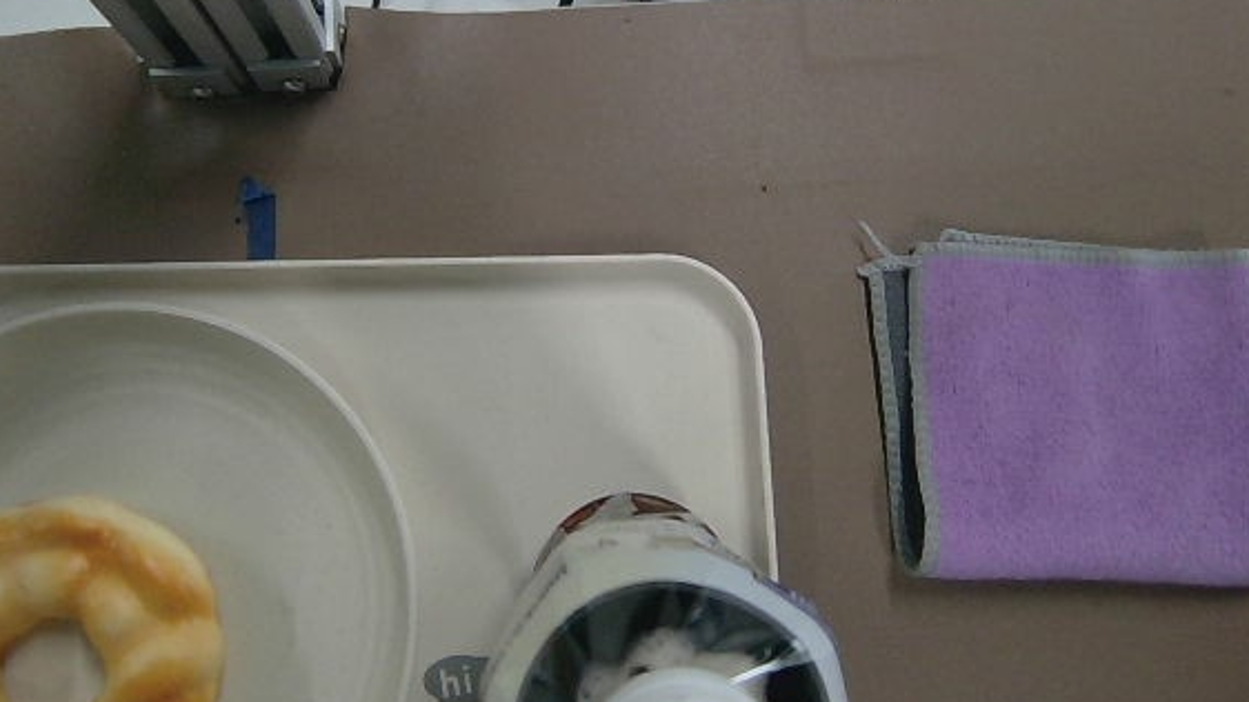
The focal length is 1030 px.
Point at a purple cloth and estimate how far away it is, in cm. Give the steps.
Pixel: (1101, 440)
Opposite edges: (1095, 577), (1104, 248)
Size in pixels = sqrt((1104 - 1095)**2 + (577 - 248)**2) = 329 px
Physical size ~ 11.5 cm
Distance = focal length * physical size / size in pixels = 1030 * 11.5 / 329 = 36.0 cm
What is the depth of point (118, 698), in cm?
30.7
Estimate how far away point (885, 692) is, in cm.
34.5
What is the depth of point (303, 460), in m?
0.345
